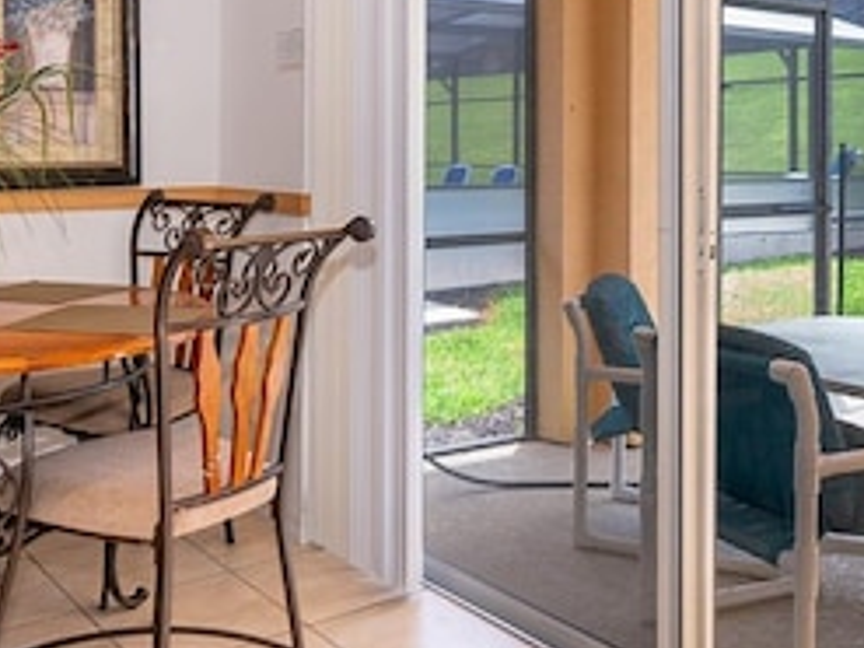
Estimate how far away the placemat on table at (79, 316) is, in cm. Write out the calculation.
Edge pixels: (8, 326), (151, 326)
Actual size ≈ 31.5 cm
Apparent size = 151 − 8 = 143 px
Focal length ≈ 1040 px
Depth = focal length × actual size / apparent size = 1040 × 31.5 / 143 = 229.1 cm
